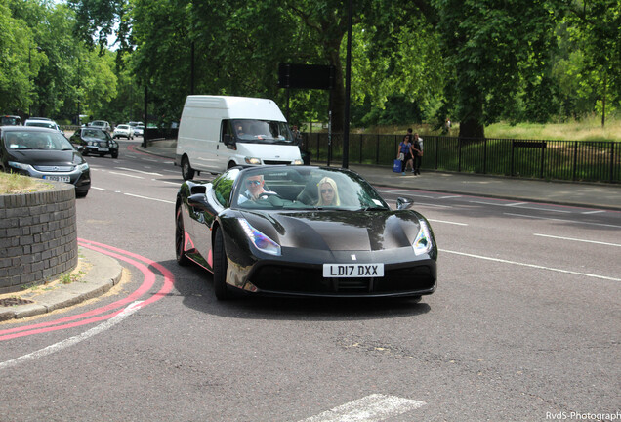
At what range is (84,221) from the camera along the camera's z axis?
13609 millimetres

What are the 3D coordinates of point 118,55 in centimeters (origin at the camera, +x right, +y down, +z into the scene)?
(-1366, -1108, 5591)

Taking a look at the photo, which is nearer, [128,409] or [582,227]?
[128,409]

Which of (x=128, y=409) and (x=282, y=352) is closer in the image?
(x=128, y=409)

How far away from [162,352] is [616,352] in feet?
10.6

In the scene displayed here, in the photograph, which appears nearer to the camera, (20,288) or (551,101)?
(20,288)

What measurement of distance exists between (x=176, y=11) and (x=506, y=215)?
34.3m

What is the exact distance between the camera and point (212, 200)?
8.34m

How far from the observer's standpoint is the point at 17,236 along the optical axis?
276 inches

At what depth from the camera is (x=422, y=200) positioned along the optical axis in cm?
2125

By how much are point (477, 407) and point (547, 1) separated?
25.6m

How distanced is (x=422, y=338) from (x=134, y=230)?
24.8 ft

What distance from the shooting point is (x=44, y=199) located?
24.3 feet

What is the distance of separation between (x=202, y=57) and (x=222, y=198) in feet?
138

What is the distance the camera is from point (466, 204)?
20.4m

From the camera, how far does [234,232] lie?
278 inches

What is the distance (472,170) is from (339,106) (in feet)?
41.2

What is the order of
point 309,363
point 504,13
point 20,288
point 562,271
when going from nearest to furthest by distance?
point 309,363 < point 20,288 < point 562,271 < point 504,13

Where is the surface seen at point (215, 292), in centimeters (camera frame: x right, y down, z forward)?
(-89, 76, 734)

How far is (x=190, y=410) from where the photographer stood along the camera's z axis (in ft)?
14.1

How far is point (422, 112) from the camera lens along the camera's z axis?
74500mm

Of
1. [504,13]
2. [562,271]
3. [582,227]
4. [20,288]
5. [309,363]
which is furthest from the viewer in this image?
[504,13]

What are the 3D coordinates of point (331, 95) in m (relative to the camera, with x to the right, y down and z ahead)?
(0.96, -5.29, 35.91)
